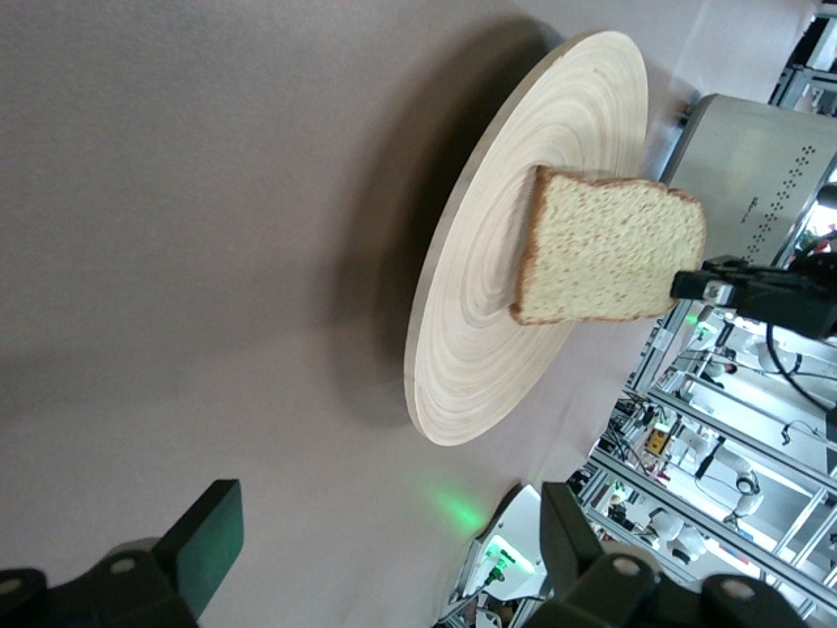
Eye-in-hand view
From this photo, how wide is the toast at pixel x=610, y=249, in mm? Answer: 118
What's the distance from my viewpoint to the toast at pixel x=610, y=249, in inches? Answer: 15.4
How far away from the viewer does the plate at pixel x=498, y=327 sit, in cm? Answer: 42.0
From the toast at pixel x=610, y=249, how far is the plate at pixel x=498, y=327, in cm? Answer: 10.6
